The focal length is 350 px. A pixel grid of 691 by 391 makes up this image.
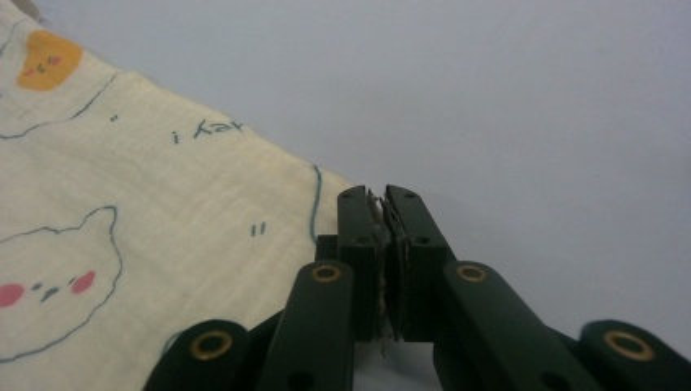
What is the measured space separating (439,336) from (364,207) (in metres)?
0.035

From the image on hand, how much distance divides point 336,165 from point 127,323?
0.274 feet

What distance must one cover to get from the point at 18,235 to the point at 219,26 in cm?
12.4

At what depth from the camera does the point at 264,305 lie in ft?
0.334

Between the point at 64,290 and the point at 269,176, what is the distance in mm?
76

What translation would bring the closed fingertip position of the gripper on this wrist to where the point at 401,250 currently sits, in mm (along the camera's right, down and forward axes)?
(4, 4, -33)

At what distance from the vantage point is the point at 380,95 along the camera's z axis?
0.467ft

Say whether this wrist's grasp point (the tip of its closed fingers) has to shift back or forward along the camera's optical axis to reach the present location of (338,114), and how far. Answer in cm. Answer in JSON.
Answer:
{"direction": "forward", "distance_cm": 2.7}

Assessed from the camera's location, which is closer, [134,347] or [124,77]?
[134,347]

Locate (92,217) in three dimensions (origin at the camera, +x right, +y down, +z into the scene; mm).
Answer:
(-92, 8, 128)

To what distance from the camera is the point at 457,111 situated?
0.134m

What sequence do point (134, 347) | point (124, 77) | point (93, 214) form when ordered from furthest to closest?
point (124, 77)
point (93, 214)
point (134, 347)

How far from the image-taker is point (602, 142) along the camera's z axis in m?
0.121

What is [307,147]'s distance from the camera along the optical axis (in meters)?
0.133

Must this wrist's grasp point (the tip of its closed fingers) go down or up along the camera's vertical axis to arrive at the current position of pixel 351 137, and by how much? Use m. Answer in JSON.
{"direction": "up", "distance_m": 0.030}

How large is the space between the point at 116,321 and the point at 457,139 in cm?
12.7

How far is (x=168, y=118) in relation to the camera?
149 mm

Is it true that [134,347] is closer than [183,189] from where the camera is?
Yes

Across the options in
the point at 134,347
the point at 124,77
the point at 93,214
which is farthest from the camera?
the point at 124,77

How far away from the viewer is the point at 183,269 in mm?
114

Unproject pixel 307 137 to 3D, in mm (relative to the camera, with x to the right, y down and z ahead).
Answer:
(-14, -23, 136)

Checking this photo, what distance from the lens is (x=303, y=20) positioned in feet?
0.565

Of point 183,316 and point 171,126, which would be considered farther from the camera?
point 171,126

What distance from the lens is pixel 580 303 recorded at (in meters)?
0.097

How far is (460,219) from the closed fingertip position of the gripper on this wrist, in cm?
2.8

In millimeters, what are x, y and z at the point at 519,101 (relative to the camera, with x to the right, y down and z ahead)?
(66, -36, 133)
